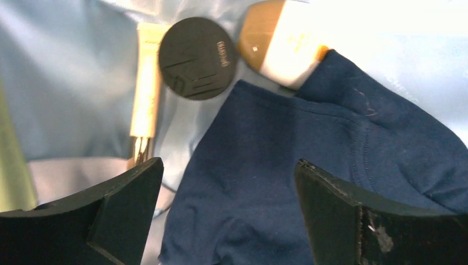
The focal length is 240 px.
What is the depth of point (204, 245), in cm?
20.9
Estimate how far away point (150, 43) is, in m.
0.195
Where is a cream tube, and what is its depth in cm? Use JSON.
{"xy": [152, 31], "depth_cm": 19.6}
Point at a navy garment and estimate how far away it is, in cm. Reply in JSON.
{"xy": [348, 126], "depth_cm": 15.7}
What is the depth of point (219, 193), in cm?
18.9
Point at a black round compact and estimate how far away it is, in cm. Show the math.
Location: (198, 56)
Endpoints: (198, 17), (198, 100)
Span in pixels = 100 - 17 = 83 px
Actual span ~ 6.1 cm
Distance = focal length * actual span / span in pixels = 240 * 6.1 / 83 = 17.6 cm
